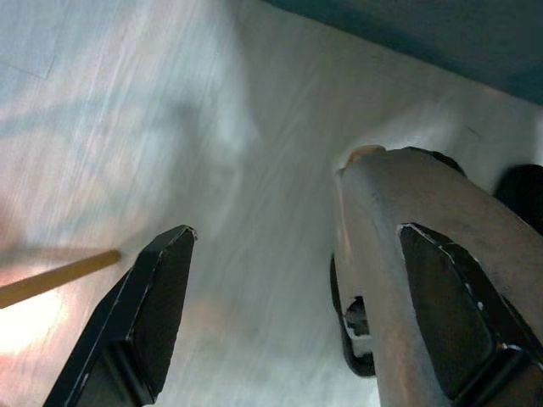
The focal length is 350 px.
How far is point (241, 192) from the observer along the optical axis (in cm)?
48.7

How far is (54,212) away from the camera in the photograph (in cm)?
51.4

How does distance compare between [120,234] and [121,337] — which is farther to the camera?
[120,234]

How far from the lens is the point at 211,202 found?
1.611 feet

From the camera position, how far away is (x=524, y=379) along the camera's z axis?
65mm

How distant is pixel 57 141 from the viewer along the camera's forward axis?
0.501 m

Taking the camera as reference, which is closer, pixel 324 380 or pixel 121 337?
pixel 121 337

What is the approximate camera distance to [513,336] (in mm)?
66

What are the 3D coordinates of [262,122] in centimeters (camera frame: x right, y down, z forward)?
(-1.7, -11.0, 47.5)

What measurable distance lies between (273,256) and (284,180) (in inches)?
4.30

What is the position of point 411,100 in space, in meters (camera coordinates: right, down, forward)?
(0.182, -0.137, 0.462)

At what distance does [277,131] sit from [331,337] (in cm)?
30.4

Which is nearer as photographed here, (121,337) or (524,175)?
(121,337)

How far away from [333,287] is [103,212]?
35.2 cm

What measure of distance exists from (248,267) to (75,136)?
1.026 feet

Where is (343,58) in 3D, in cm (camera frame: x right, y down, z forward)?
(9.1, -19.3, 46.0)

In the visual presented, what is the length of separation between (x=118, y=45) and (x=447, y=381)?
1.810 feet

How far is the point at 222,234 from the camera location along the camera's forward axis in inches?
19.47

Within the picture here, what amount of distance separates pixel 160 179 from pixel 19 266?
0.873 feet

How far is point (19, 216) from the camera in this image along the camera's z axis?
51.8 cm

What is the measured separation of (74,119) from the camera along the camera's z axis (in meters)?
0.497
